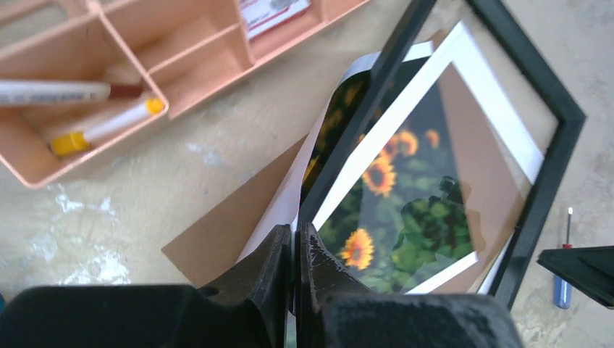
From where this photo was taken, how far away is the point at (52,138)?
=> 225 millimeters or so.
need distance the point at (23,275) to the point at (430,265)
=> Estimated: 400 millimeters.
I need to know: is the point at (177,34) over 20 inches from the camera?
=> No
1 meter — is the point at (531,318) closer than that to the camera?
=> Yes
